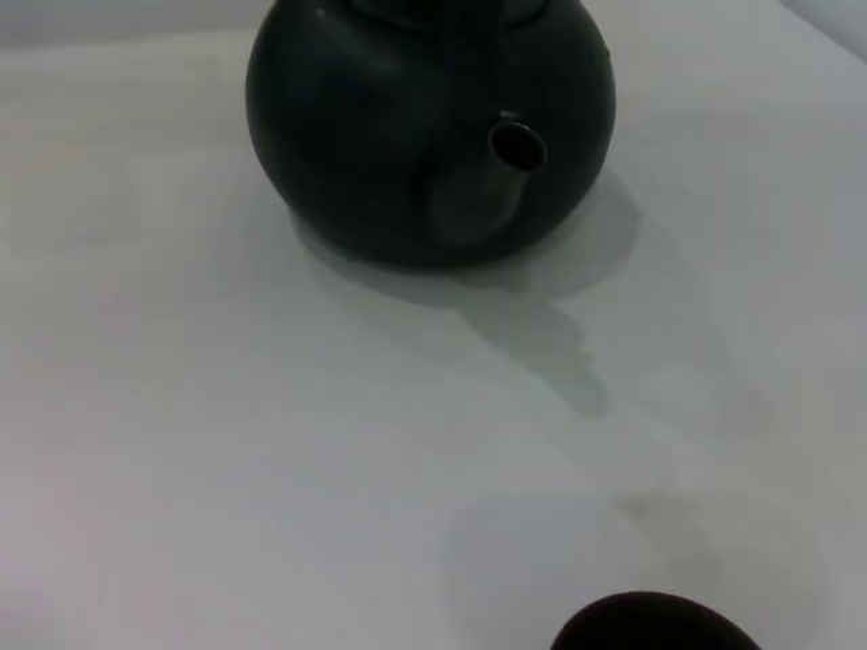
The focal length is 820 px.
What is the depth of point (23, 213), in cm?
31.4
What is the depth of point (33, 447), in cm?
23.6
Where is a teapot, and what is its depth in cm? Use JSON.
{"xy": [407, 121], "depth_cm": 24.2}
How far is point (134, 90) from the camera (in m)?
0.385
